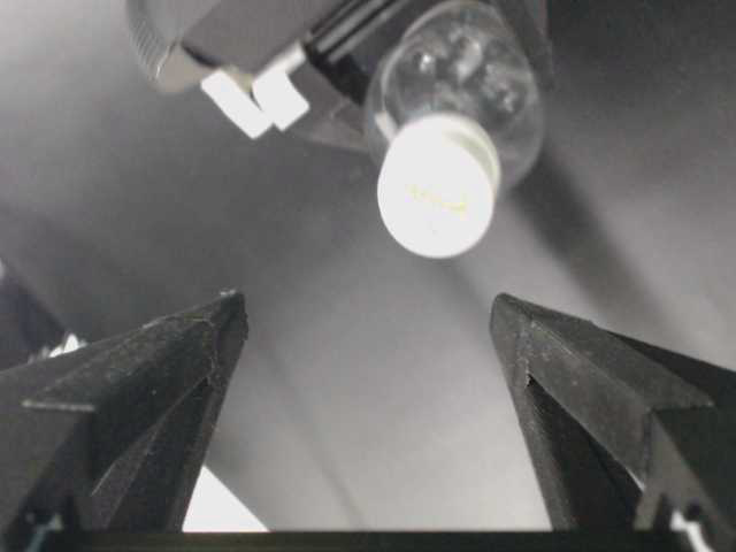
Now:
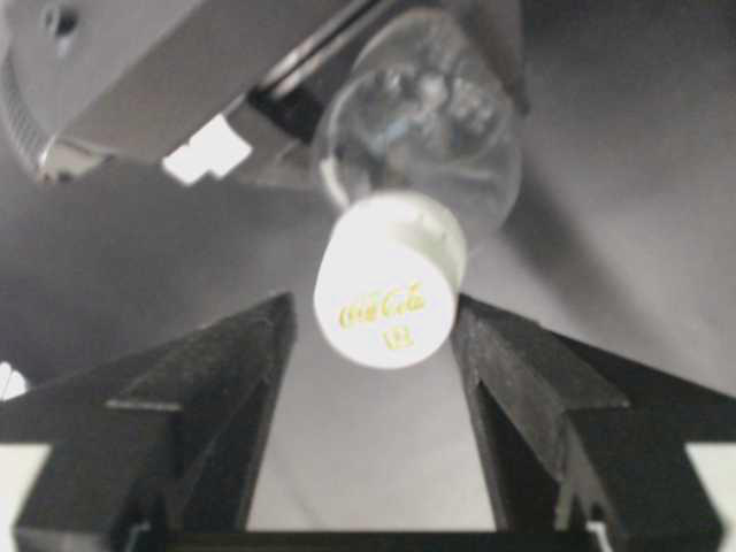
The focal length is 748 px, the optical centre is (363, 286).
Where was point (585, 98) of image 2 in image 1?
[601, 90]
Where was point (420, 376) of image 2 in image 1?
[445, 351]
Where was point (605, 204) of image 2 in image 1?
[619, 188]
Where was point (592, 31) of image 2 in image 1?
[608, 29]
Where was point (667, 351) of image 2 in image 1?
[677, 331]
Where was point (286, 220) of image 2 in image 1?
[328, 199]
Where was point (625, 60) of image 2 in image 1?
[637, 56]
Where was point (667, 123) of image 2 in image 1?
[676, 114]
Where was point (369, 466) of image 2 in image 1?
[395, 439]
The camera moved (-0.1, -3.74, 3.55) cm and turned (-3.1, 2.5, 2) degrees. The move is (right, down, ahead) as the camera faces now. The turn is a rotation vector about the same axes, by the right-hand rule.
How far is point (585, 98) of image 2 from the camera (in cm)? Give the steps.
In image 1: (601, 90)
Lens distortion: small
Without the rotation = (601, 90) rotated by (3.1, -2.5, -2) degrees = (561, 41)
Parallax in y = 41 - 98 = -57 px
Pixels from centre = 41 - 286 = -245 px
Depth = (focal length * move down - pixels from centre * move ahead) / parallax = (748 * (-3.74) - (-245) * 3.55) / (-57) = (-2797.52 - (-869.75)) / (-57) = -1927.77 / (-57) = 33.8 cm
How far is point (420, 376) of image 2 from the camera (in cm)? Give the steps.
In image 1: (445, 351)
Lens distortion: small
Without the rotation = (445, 351) rotated by (3.1, -2.5, -2) degrees = (413, 308)
Parallax in y = 308 - 376 = -68 px
Pixels from centre = 308 - 286 = 22 px
Depth = (focal length * move down - pixels from centre * move ahead) / parallax = (748 * (-3.74) - 22 * 3.55) / (-68) = (-2797.52 - 78.1) / (-68) = -2875.62 / (-68) = 42.3 cm
